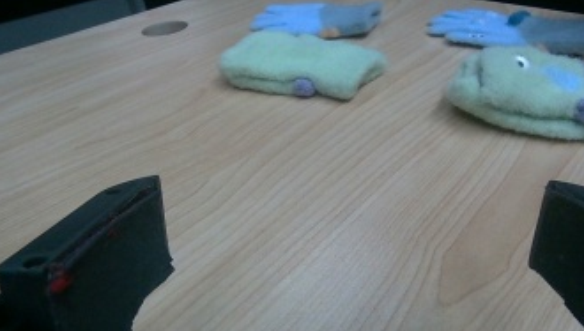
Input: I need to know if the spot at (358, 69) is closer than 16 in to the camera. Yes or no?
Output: yes
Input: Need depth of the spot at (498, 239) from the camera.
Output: 6.2 in
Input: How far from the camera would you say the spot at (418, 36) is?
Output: 13.6 in
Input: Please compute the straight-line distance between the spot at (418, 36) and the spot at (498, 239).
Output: 9.5 in
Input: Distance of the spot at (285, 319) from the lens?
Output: 5.4 in
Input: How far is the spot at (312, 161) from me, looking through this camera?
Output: 8.4 in
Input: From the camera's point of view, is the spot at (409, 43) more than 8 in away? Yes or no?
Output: yes
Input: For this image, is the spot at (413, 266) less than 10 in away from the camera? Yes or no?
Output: yes
